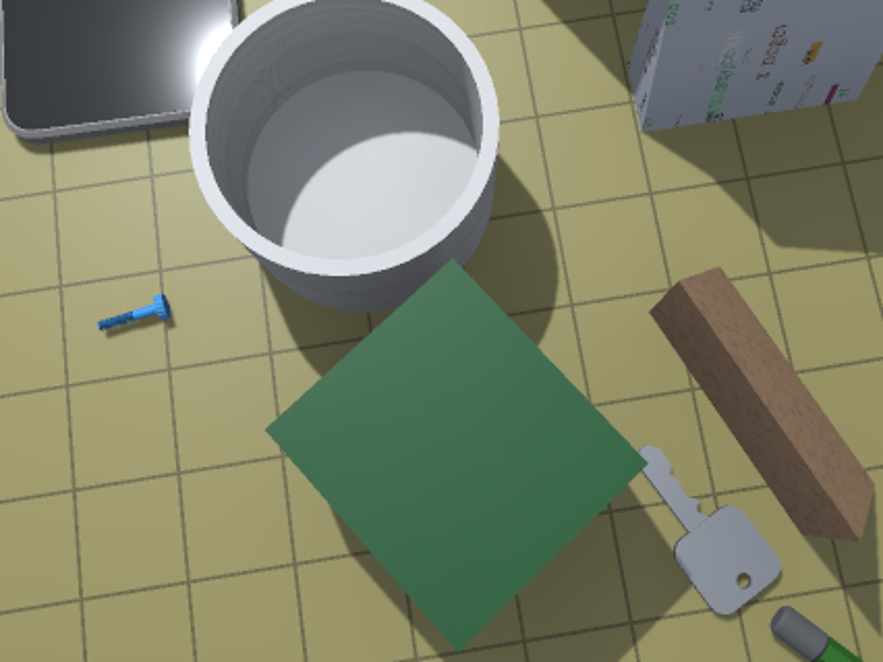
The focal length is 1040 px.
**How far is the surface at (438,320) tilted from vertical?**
around 90 degrees

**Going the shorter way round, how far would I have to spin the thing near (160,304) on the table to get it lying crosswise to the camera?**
around 18 degrees

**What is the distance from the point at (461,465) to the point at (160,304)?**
around 10.5 cm

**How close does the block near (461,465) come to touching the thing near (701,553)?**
around 0.5 cm

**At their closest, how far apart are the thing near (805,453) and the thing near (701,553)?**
around 0.9 cm

